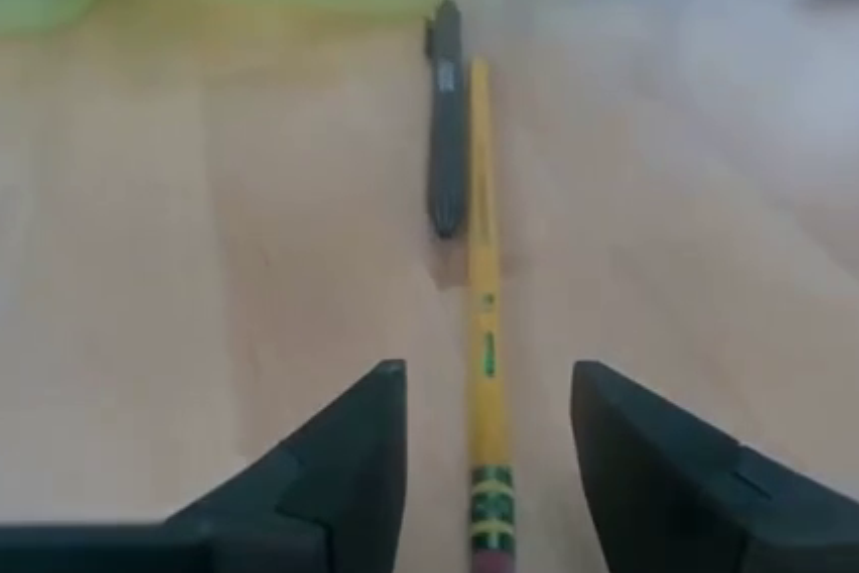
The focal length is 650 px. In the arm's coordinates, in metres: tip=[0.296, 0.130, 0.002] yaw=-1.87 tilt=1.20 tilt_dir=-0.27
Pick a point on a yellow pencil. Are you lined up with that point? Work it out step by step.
Yellow pencil: at (486, 388)
Going straight down, the gripper lands at: (499, 446)
Offset right in the picture ≈ -0.002 m
Offset up in the picture ≈ 0.014 m
Picture right, in the arm's axes = (cos(yaw), sin(yaw)) = (cos(-1.87), sin(-1.87)) = (-0.295, -0.956)
Picture up, in the arm's axes = (-sin(yaw), cos(yaw)) = (0.956, -0.295)
Move = offset right × picture right + offset up × picture up = -0.002 × (-0.295, -0.956) + 0.014 × (0.956, -0.295) = (0.014, -0.002) m
Goal = tip + move = (0.296, 0.130) + (0.014, -0.002) = (0.310, 0.128) m
Length of the move = √(0.014² + (-0.002)²) = 0.014 m
Lined up (within 0.02 m)? 0.014 < 0.02, so yes
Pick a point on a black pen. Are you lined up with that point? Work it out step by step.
Black pen: at (444, 116)
Going straight down, the gripper lands at: (499, 446)
Offset right in the picture ≈ -0.010 m
Offset up in the picture ≈ 0.116 m
Picture right, in the arm's axes = (cos(yaw), sin(yaw)) = (cos(-1.87), sin(-1.87)) = (-0.295, -0.956)
Picture up, in the arm's axes = (-sin(yaw), cos(yaw)) = (0.956, -0.295)
Move = offset right × picture right + offset up × picture up = -0.010 × (-0.295, -0.956) + 0.116 × (0.956, -0.295) = (0.114, -0.025) m
Goal = tip + move = (0.296, 0.130) + (0.114, -0.025) = (0.410, 0.105) m
Length of the move = √(0.114² + (-0.025)²) = 0.117 m
Lined up (within 0.02 m)? 0.117 ≥ 0.02, so no
